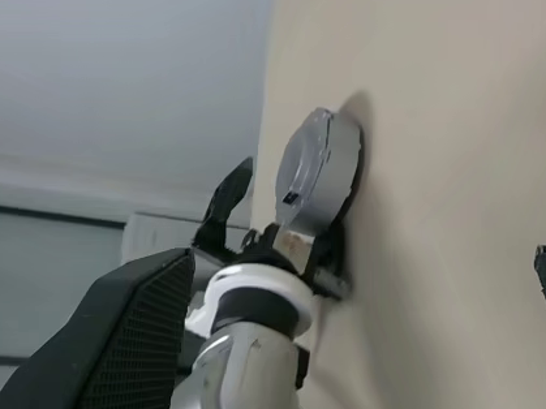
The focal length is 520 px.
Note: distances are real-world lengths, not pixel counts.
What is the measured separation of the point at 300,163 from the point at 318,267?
8.3 centimetres

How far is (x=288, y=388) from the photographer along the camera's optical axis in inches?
10.65

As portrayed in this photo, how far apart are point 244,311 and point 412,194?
11.6cm

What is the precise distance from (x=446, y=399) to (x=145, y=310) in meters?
0.202

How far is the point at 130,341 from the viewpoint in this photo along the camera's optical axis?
0.231ft

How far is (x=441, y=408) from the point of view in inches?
9.37

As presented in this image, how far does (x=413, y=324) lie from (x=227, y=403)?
105 mm

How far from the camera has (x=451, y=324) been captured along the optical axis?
0.781ft

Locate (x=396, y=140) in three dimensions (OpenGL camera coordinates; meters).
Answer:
(0.077, 0.040, -0.319)

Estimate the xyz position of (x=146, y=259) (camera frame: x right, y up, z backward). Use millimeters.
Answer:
(-22, -10, -92)

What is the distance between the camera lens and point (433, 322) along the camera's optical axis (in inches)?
10.02

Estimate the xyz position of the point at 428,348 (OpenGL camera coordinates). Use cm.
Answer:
(7.8, -7.3, -25.6)

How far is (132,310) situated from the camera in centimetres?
7.2

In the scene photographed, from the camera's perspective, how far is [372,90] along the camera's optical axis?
0.365m

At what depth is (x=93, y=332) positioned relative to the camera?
0.066m

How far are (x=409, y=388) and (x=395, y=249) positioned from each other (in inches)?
3.10

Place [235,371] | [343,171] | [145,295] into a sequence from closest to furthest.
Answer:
[145,295] → [235,371] → [343,171]

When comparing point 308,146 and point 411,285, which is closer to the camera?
point 411,285

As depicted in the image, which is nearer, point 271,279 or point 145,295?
point 145,295

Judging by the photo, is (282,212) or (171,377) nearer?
(171,377)

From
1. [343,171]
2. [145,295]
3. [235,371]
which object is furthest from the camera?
[343,171]

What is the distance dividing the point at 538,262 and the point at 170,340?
0.235ft

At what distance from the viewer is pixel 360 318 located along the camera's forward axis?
0.337 meters
